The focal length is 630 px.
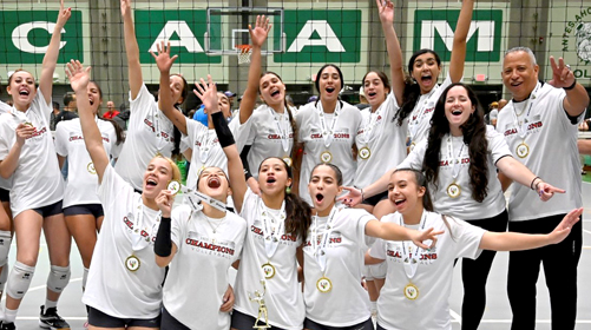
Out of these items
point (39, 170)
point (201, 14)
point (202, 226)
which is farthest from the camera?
point (201, 14)

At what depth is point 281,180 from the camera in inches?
132

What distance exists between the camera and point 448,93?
3.63m

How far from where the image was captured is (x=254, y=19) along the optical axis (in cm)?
1119

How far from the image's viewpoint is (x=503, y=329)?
185 inches

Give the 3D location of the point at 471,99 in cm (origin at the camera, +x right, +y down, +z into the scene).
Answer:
(97, -36, 365)

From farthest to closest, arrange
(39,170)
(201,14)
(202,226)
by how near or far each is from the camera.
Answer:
(201,14) → (39,170) → (202,226)

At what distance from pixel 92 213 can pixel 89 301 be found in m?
1.10

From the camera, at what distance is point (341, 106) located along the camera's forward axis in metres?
4.50

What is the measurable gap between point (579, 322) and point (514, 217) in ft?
5.59

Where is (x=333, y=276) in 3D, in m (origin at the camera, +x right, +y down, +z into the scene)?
(0.20, 0.59, 3.37)

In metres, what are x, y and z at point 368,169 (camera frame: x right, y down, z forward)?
(0.49, 0.03, 4.37)

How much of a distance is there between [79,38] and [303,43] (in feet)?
18.0

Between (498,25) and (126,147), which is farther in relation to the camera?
(498,25)

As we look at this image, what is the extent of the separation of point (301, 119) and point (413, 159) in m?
1.07

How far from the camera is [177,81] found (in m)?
4.50

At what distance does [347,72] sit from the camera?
53.7ft

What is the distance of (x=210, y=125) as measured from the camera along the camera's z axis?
13.7 ft

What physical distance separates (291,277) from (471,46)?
13.6m

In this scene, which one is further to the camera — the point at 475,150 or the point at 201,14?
the point at 201,14

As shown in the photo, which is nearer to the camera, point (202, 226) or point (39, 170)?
point (202, 226)

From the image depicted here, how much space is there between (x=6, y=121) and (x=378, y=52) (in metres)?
13.1

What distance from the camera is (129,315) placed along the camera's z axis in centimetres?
329
